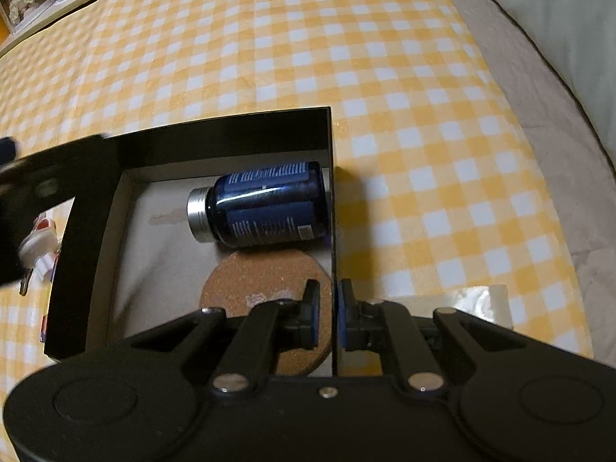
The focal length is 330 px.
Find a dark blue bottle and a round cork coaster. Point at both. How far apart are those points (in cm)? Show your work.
Dark blue bottle: pixel (269, 205), depth ≈ 20.0 cm
Round cork coaster: pixel (252, 279), depth ≈ 22.0 cm
Gap in the image plane ≈ 5.4 cm
Depth gap = 22.0 - 20.0 = 2.0 cm
Total distance = √(gap in the image plane² + depth gap²) = √(5.4² + 2.0²) = 5.8 cm
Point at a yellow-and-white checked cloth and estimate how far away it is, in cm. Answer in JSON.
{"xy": [278, 28], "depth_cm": 34.1}
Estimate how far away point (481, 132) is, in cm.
26.9
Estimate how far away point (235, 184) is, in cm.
20.7
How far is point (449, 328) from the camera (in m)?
0.075
